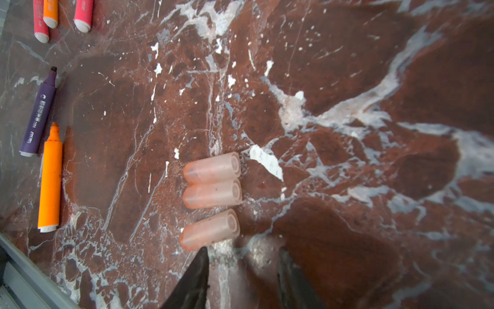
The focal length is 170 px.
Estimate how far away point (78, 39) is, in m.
0.242
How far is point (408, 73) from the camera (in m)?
0.085
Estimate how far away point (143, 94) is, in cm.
16.7
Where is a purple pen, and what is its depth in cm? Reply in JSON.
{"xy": [43, 101], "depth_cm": 24.2}
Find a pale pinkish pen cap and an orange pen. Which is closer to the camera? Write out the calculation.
Pale pinkish pen cap: at (218, 228), depth ≈ 10.2 cm
Orange pen: at (49, 219), depth ≈ 19.1 cm
Comparison: 10.2 < 19.1
Closer to the camera: pale pinkish pen cap
